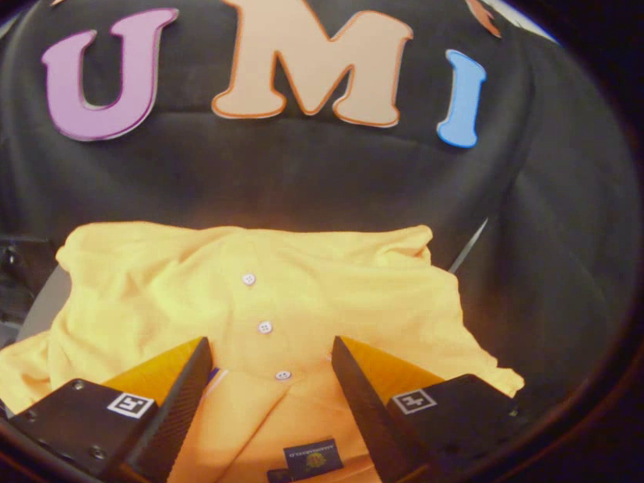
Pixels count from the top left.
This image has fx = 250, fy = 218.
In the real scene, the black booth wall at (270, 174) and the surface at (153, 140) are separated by 9.2 inches, point to point.
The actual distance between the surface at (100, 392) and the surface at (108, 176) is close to 19.5 inches.
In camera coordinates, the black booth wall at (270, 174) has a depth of 17.9 inches.
